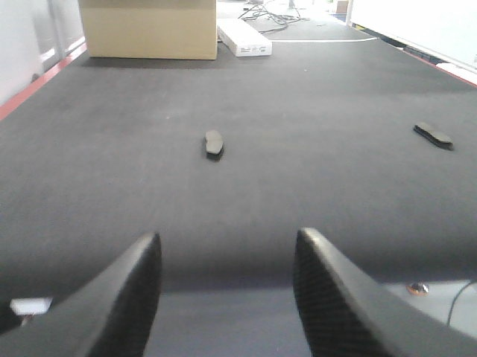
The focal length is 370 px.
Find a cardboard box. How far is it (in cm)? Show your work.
Position in the image: (139, 29)
Edges: (83, 29), (215, 29)
Apparent span = 215 − 83 = 132 px
Real span ≈ 44.8 cm
Distance from the camera = focal length × real span / apparent span = 370 × 44.8 / 132 = 125.6 cm
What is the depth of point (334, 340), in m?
0.088
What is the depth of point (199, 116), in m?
0.867
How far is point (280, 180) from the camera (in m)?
0.561
